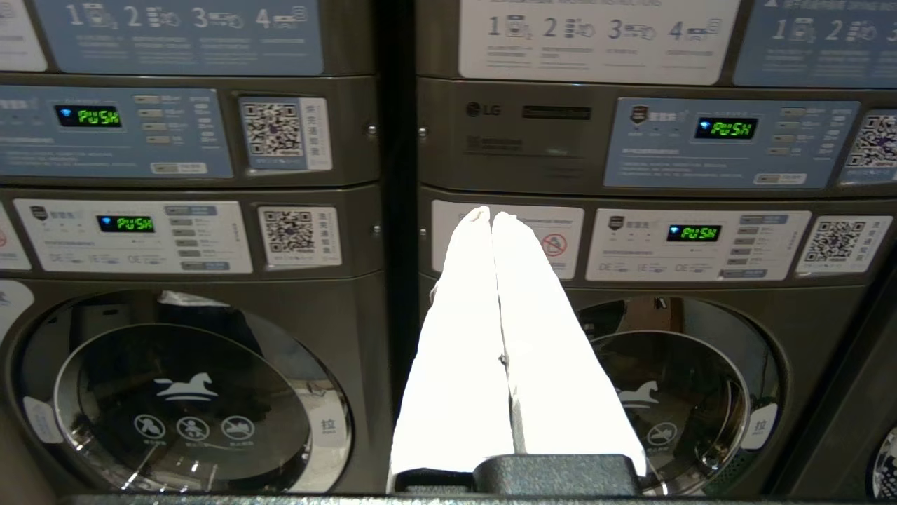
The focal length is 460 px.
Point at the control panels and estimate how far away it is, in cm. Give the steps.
Location: (729, 143)
Opposite edges: (609, 142), (843, 146)
Span in the image = √((843 - 609)² + (146 - 142)²) = 234 px
Actual span ≈ 28.3 cm
Depth = focal length × actual span / span in the image = 460 × 28.3 / 234 = 55.6 cm
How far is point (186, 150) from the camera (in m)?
0.545
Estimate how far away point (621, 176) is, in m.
0.561
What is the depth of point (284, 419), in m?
0.782
